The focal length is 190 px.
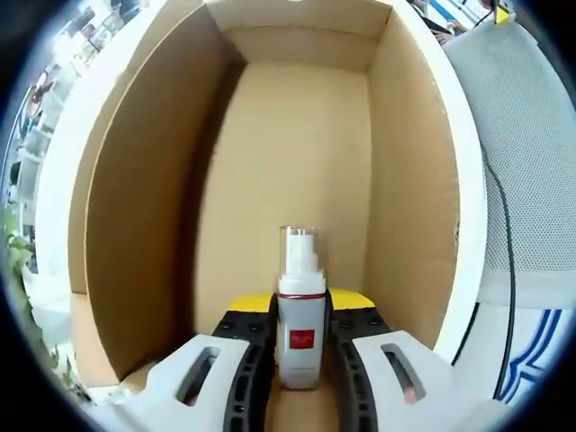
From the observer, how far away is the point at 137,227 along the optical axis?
3.43 inches

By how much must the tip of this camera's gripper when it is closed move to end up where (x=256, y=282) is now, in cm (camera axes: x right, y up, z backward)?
(-2.6, -0.3, -0.6)

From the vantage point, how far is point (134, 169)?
0.262 feet

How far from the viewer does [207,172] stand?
0.140 m

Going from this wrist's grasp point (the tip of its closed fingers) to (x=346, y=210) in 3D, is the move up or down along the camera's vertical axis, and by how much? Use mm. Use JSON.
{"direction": "up", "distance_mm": 49}

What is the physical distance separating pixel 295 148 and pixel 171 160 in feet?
0.311

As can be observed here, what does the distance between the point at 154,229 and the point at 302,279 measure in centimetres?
10.4

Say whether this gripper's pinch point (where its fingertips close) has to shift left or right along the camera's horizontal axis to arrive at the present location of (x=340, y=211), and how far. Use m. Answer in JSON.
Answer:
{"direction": "right", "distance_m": 0.035}

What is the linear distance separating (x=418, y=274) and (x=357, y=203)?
0.077 m

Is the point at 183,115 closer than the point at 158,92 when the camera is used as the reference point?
No

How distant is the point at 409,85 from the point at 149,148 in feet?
0.526

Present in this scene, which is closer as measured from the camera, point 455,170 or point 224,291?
point 455,170

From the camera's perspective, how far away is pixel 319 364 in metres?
0.088

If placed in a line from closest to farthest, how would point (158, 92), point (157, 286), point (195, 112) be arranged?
point (158, 92) < point (157, 286) < point (195, 112)

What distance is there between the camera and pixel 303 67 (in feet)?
0.504

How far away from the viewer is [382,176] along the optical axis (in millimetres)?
119

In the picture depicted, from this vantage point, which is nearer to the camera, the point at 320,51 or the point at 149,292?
the point at 149,292

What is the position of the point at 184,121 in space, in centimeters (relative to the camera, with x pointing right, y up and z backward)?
(-8.6, 6.6, -11.7)

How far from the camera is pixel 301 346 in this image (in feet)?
0.298

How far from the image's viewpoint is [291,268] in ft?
0.346

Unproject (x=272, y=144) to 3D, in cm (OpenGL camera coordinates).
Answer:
(-1.9, 5.0, -14.3)

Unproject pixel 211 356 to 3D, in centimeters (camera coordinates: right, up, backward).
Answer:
(-3.2, -5.6, -5.0)

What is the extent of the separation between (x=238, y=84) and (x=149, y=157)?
11.4cm

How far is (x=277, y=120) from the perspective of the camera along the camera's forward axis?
0.146 metres

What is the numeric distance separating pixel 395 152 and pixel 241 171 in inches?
4.31

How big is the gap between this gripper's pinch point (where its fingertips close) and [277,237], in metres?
0.034

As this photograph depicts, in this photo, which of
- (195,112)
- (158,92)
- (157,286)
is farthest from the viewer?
(195,112)
